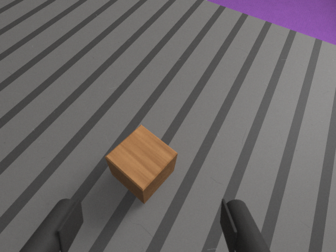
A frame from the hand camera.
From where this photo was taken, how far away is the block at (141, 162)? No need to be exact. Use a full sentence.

The camera sees the block at (141, 162) at a depth of 7in.

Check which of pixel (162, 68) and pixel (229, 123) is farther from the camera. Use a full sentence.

From the camera's viewpoint, the farther of pixel (162, 68) and pixel (229, 123) is pixel (162, 68).

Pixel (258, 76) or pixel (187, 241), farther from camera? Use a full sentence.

Of the pair pixel (258, 76) and pixel (187, 241), the one farther out is pixel (258, 76).

